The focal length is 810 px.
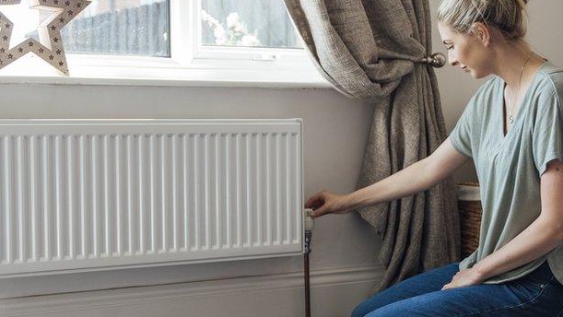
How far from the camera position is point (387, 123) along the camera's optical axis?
2244 millimetres

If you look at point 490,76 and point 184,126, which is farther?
point 490,76

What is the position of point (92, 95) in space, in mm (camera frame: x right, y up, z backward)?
(-457, 153, -1928)

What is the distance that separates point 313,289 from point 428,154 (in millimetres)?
486

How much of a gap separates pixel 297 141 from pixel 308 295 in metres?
0.43

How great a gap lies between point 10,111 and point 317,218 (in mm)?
876

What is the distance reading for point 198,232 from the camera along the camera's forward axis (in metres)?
1.95

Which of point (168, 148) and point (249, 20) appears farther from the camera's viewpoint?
point (249, 20)

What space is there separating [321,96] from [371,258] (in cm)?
49

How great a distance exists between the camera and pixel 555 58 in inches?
107

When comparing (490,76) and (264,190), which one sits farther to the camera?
(490,76)

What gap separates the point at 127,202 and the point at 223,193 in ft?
0.81

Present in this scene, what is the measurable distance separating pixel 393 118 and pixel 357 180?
0.20 meters

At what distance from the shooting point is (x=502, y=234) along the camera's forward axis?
5.89ft

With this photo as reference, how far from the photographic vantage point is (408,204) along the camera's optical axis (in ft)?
7.28

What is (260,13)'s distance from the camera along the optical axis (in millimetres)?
2313

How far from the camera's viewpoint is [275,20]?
2341 millimetres

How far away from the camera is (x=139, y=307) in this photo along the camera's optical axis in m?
1.99

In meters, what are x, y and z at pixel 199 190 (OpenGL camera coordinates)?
(-0.20, -0.08, -1.95)

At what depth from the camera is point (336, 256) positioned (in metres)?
2.28

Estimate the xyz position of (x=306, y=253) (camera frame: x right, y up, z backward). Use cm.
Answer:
(7, -25, -214)
